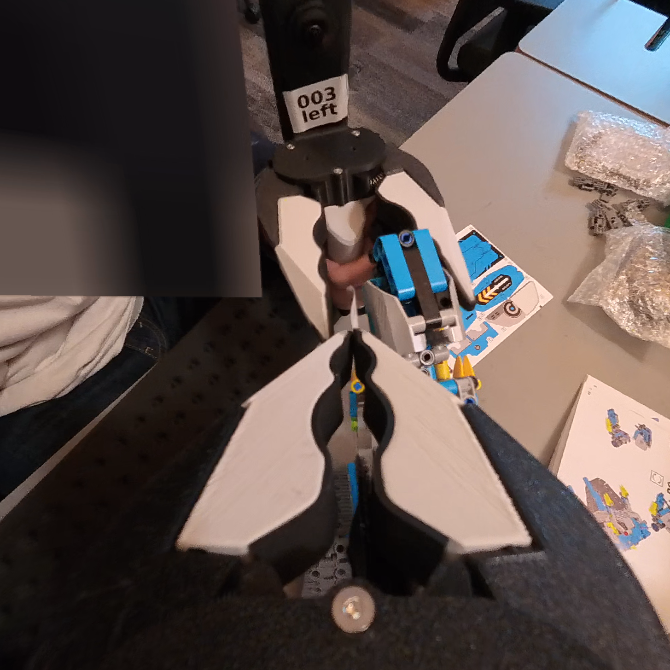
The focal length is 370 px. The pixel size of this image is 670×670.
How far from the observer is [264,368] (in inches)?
13.68

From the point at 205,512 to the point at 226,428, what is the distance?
0.023 m

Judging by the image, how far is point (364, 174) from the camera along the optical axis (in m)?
0.234

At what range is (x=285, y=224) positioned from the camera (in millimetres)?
213

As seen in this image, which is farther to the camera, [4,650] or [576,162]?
[576,162]

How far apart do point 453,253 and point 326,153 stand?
0.363ft

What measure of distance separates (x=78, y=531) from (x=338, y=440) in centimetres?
21.2

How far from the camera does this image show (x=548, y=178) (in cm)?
49.1

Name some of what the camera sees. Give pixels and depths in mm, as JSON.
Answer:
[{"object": "thin white strip", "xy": [354, 308], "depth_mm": 192}, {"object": "sticker sheet", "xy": [504, 294], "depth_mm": 411}]

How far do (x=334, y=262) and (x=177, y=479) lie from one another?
204mm

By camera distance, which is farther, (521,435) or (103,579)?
(521,435)

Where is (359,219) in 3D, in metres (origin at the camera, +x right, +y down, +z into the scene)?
(0.017, -0.073, 0.245)

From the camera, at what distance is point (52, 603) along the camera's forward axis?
0.261 meters

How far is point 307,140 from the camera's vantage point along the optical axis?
0.836ft

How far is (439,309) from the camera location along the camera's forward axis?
165mm

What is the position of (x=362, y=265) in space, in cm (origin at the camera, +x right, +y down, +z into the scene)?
(2.0, -4.7, 26.0)

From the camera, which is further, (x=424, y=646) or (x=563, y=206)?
(x=563, y=206)

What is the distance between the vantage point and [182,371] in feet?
1.114
